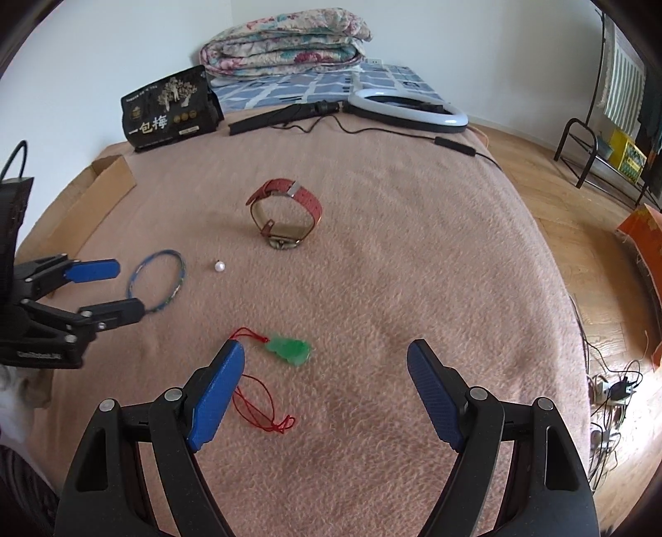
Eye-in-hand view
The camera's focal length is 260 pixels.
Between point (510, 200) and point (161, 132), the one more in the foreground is point (510, 200).
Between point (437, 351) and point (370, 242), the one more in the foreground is point (437, 351).
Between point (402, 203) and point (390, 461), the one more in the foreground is point (390, 461).
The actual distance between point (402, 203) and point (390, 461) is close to 8.8 inches.
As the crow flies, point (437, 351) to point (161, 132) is 23.5 inches.
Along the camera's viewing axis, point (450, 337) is 6.2 inches out.
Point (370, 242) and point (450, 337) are 4.0 inches apart.
